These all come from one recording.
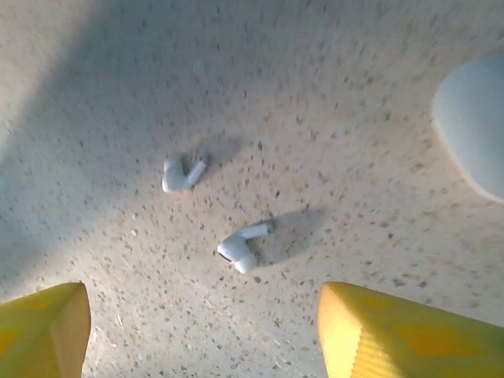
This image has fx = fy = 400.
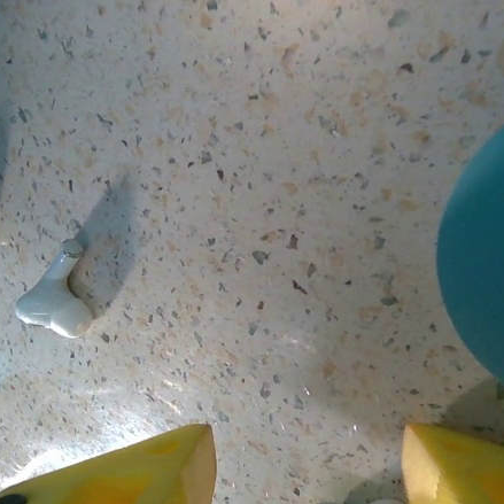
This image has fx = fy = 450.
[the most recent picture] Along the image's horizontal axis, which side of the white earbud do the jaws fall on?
Right.

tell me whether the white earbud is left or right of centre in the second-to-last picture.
Left.

